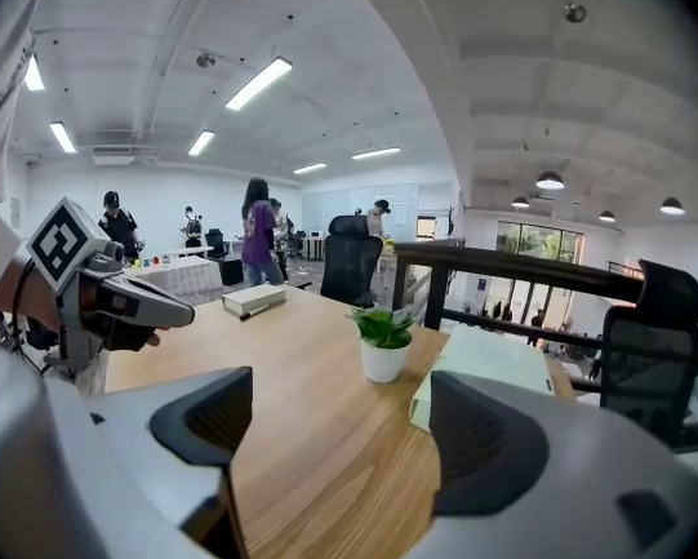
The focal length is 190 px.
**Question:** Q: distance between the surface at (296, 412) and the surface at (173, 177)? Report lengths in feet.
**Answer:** 21.2 feet

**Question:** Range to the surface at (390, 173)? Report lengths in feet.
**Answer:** 16.0 feet

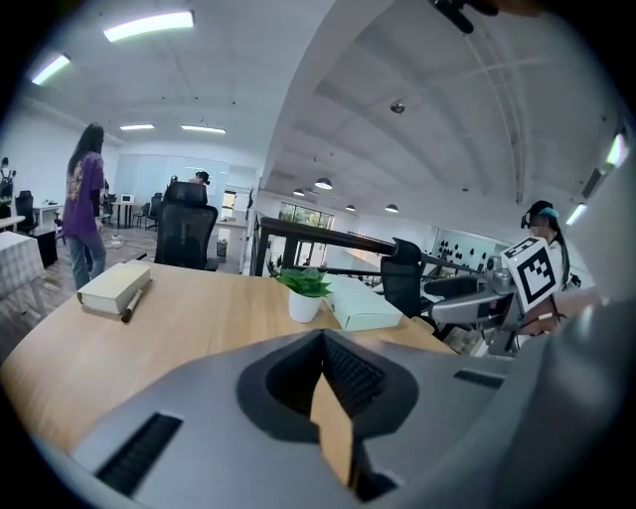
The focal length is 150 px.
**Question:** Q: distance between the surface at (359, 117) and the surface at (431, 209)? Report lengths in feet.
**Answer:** 13.3 feet

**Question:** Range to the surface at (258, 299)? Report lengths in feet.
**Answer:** 1.6 feet

